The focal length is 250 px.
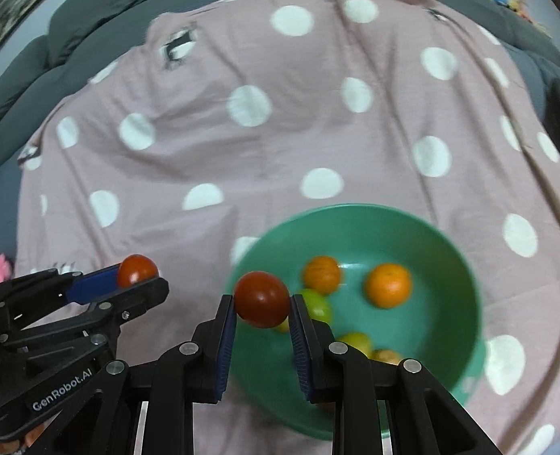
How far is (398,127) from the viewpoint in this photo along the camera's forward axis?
368 millimetres

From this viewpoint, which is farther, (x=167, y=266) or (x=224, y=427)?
(x=167, y=266)

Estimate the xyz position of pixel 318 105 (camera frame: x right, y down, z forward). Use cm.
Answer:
(6.9, -21.1, 39.0)

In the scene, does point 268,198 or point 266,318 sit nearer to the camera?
point 266,318

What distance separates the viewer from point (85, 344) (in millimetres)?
68

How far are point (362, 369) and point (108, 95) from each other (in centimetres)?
51.9

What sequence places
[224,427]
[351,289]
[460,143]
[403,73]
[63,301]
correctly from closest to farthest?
1. [63,301]
2. [224,427]
3. [351,289]
4. [460,143]
5. [403,73]

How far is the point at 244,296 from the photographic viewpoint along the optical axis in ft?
0.364

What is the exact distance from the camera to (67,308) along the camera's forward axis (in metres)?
0.274

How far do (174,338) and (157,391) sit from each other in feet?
0.758

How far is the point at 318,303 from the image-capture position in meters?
0.219

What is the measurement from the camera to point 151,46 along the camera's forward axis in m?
0.318

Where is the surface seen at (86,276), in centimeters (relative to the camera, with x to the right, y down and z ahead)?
(-12.3, 3.0, 12.1)

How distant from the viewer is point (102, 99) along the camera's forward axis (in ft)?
1.083

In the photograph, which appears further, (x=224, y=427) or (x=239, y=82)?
(x=239, y=82)

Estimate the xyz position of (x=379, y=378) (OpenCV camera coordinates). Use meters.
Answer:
(0.032, 0.047, 0.063)

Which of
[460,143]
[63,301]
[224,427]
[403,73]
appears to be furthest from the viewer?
[403,73]

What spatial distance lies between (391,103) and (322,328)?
42.0 cm

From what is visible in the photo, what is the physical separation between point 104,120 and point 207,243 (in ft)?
1.024

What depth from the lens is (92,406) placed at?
0.040 meters

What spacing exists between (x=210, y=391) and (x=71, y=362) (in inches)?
2.13

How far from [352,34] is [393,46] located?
0.083 metres

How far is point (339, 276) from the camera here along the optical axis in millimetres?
240
